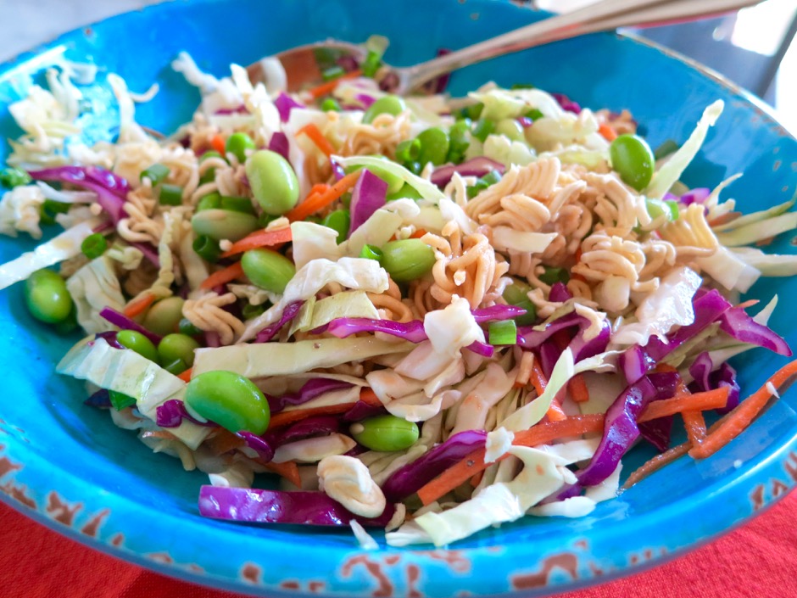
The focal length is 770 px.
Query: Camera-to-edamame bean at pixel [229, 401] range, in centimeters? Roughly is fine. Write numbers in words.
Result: Fourteen centimetres.
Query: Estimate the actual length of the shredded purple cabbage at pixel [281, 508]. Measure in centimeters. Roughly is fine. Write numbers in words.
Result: Three centimetres.
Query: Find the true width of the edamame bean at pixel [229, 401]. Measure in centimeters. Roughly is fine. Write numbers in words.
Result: One centimetre.
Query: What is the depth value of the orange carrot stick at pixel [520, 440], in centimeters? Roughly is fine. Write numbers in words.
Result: Fourteen centimetres.
